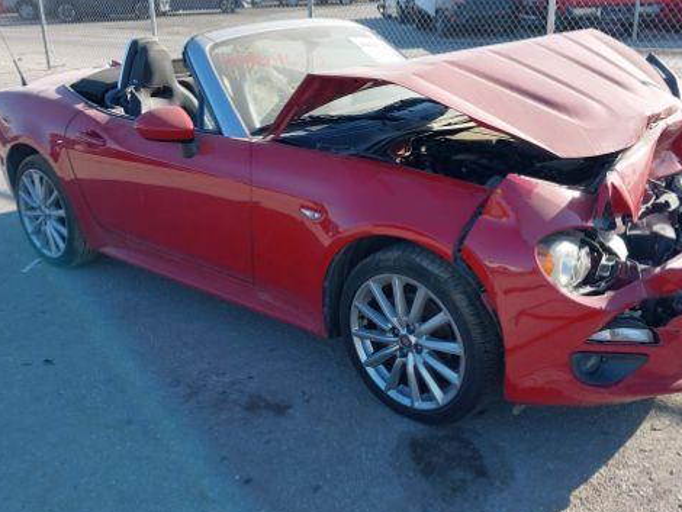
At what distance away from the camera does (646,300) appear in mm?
2717

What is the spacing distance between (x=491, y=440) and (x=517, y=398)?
278 mm

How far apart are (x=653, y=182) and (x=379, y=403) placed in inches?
63.2

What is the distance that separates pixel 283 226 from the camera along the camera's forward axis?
3.34m

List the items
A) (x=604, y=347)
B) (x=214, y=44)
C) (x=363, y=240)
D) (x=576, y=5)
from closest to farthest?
(x=604, y=347), (x=363, y=240), (x=214, y=44), (x=576, y=5)

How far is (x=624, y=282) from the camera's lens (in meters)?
2.71

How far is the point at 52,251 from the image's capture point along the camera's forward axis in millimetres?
4917

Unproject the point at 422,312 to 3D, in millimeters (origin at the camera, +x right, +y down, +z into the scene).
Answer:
(328, 226, 3027)

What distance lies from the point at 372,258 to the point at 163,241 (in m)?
1.46

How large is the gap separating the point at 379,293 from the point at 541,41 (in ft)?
5.75

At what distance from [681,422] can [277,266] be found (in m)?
1.82

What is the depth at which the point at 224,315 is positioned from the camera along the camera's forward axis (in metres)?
4.14

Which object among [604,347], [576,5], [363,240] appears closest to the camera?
[604,347]

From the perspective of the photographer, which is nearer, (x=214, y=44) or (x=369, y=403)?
(x=369, y=403)

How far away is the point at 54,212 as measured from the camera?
4822 millimetres

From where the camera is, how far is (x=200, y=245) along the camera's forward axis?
380 centimetres

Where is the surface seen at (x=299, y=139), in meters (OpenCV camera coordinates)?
(-0.19, -0.54, 3.52)

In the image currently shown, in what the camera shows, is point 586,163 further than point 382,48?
No

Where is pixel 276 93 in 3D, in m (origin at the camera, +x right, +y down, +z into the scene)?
(-0.34, -0.84, 3.91)

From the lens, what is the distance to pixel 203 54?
387 cm

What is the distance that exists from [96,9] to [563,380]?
25.2 meters

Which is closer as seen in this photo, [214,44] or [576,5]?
[214,44]

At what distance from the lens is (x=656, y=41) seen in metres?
13.7
